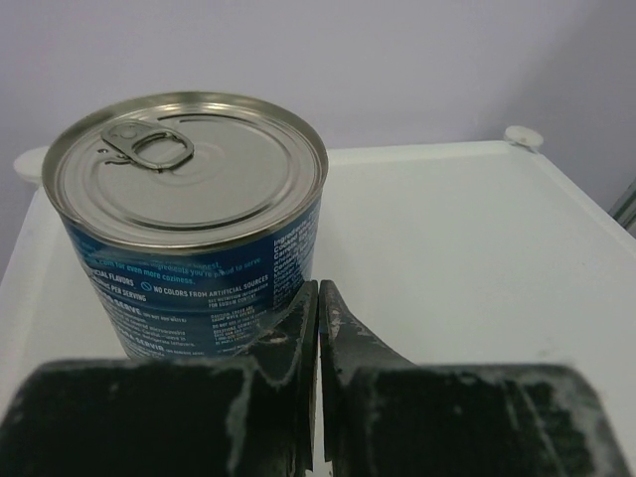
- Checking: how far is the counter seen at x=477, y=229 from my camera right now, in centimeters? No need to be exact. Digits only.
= 27
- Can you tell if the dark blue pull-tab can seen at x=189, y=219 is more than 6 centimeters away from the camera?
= Yes.
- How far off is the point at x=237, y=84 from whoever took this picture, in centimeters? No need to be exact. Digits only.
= 30
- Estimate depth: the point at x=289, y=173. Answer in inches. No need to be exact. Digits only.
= 5
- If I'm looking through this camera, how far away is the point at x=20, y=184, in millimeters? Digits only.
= 312
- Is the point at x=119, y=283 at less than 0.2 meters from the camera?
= Yes.
